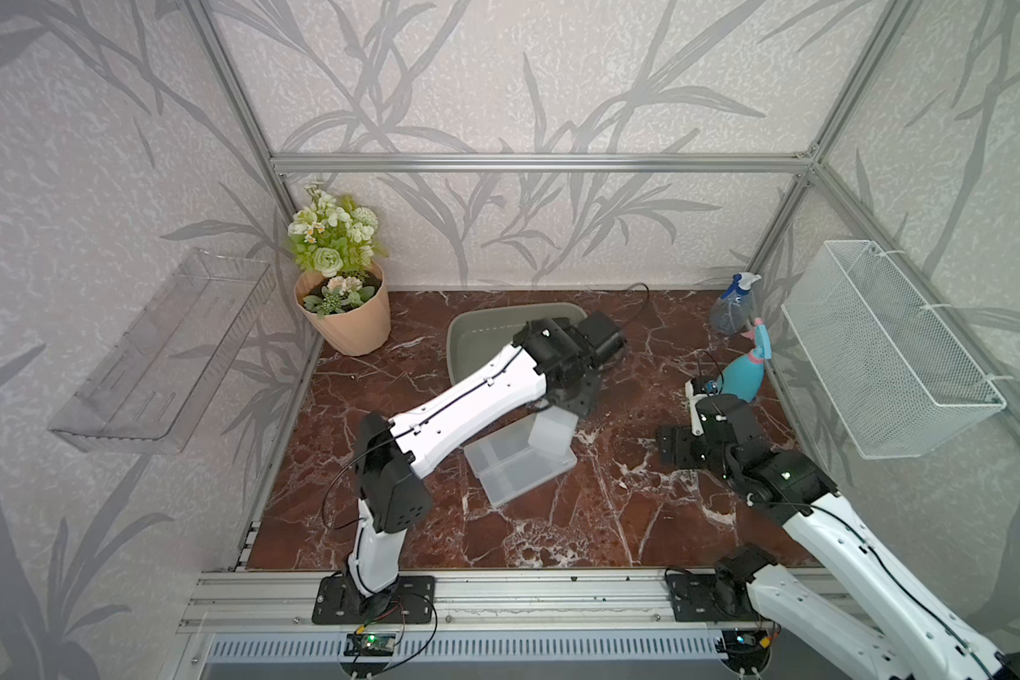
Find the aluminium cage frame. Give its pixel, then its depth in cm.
(211, 599), 76.3 cm
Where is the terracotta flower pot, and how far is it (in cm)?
(356, 331), 97.9 cm
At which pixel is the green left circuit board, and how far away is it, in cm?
(355, 644), 72.2 cm
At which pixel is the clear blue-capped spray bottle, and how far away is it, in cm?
(729, 315), 116.4 cm
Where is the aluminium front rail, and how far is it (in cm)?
(469, 604), 75.7 cm
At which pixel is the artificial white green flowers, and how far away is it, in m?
(332, 241), 0.924 m
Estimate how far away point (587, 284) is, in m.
1.274
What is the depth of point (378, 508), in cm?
48.5
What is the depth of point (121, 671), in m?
0.628
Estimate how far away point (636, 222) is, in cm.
111.8
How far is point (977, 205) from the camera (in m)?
0.649
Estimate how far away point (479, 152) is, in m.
0.969
